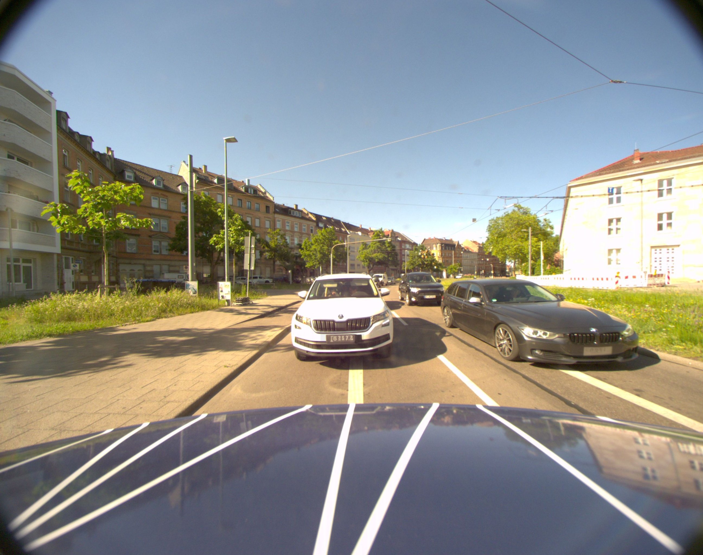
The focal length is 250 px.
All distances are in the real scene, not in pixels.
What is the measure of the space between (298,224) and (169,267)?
96.7 feet

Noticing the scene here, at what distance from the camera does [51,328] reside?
23.7ft

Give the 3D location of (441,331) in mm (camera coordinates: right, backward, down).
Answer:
(2629, -7321, 1503)

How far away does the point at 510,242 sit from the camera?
5320 cm

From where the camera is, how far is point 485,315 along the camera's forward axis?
16.5ft

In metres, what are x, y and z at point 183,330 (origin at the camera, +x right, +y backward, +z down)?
(-5.18, -7.53, 1.52)

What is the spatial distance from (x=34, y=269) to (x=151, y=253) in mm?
16367

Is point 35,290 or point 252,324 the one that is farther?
point 35,290

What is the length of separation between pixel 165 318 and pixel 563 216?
6288 cm

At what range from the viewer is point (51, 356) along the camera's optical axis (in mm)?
4933

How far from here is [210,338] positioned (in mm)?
6714

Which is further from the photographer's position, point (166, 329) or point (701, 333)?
point (166, 329)

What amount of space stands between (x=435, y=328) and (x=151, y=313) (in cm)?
968

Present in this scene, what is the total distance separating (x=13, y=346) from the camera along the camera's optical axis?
5459 mm

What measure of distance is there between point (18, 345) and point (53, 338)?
0.57 m

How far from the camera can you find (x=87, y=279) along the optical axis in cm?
2823

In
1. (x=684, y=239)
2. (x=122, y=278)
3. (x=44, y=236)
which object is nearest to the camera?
(x=44, y=236)

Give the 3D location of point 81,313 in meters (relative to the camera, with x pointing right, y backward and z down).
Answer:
(-8.72, -7.94, 1.05)

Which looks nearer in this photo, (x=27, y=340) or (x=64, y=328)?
(x=27, y=340)

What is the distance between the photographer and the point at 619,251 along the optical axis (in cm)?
2854

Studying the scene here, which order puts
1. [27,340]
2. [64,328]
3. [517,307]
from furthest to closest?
[64,328] > [27,340] > [517,307]

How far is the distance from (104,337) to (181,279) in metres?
37.8

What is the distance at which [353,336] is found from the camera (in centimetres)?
408
